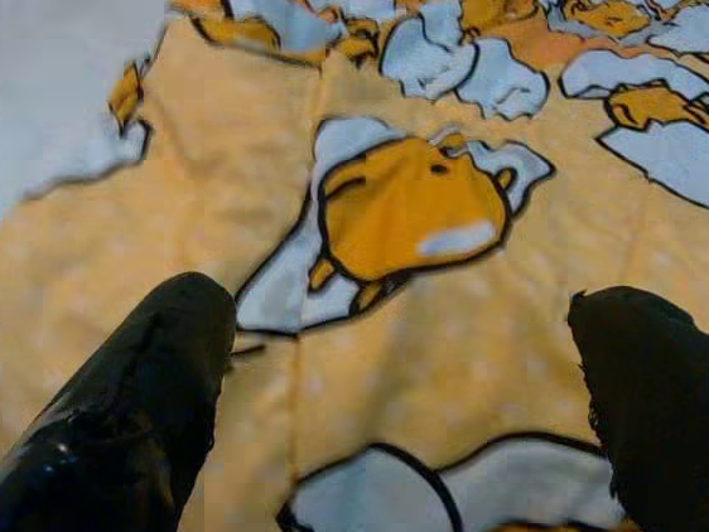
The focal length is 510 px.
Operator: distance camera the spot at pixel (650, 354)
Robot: 7.8 centimetres
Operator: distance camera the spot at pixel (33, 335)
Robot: 27.6 centimetres
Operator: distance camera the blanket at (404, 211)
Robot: 30.1 centimetres
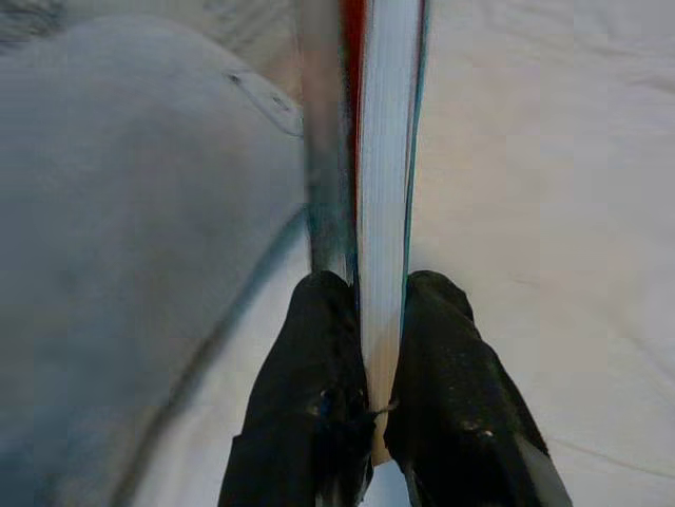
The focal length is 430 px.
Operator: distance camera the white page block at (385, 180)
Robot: 7.2 centimetres
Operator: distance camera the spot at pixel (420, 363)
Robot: 6.7 centimetres
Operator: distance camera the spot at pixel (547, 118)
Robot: 46.7 centimetres
